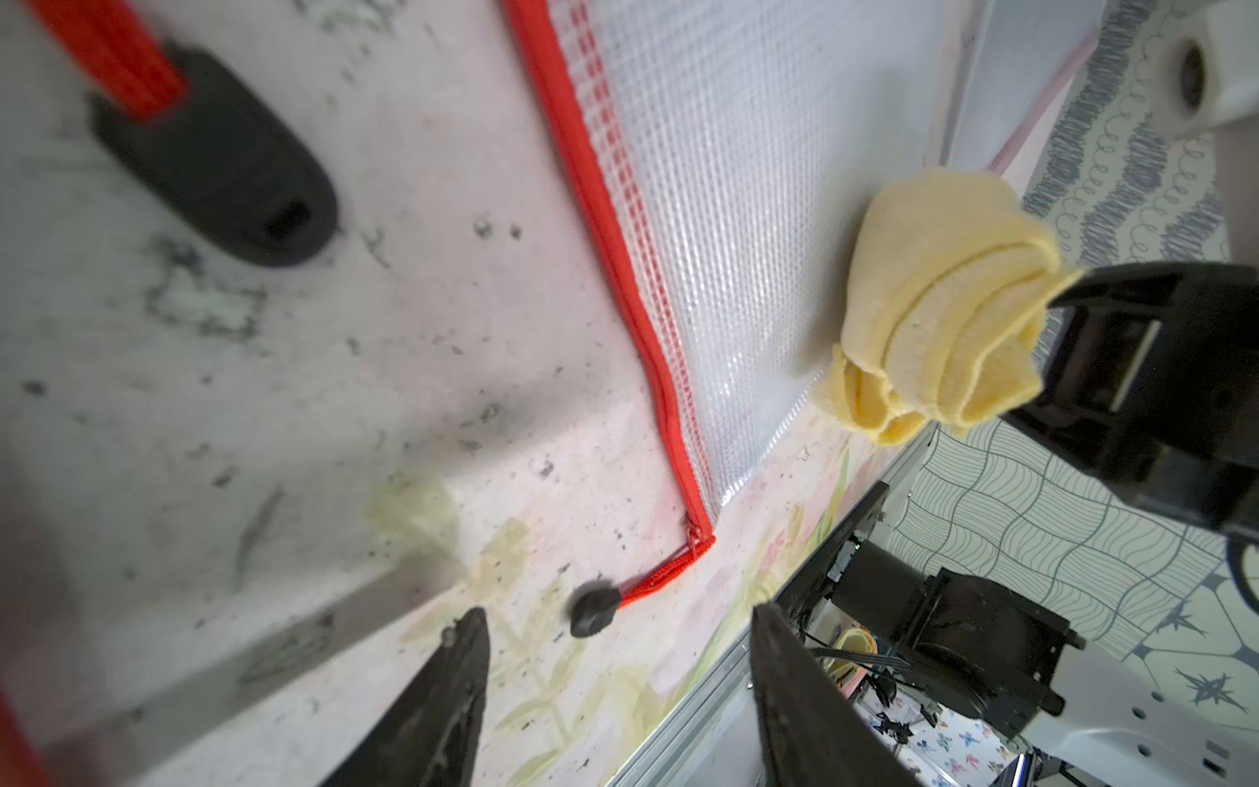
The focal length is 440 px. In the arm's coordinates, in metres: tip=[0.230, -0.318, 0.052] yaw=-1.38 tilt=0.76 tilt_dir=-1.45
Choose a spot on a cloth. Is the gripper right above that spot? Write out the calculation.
Cloth: at (953, 307)
Spot straight below the gripper: (537, 544)
Error right in the image ≈ 0.108 m
Error up in the image ≈ 0.047 m
Image right, in the arm's axes = (cos(yaw), sin(yaw)) = (cos(-1.38), sin(-1.38)) = (0.190, -0.982)
Image up, in the arm's axes = (-sin(yaw), cos(yaw)) = (0.982, 0.190)
Move = error right × image right + error up × image up = 0.108 × (0.190, -0.982) + 0.047 × (0.982, 0.190) = (0.067, -0.097) m
Goal = tip + move = (0.230, -0.318) + (0.067, -0.097) = (0.297, -0.415) m
Distance to move = √(0.067² + (-0.097)²) = 0.118 m
Lined up (within 0.02 m)? 0.118 ≥ 0.02, so no
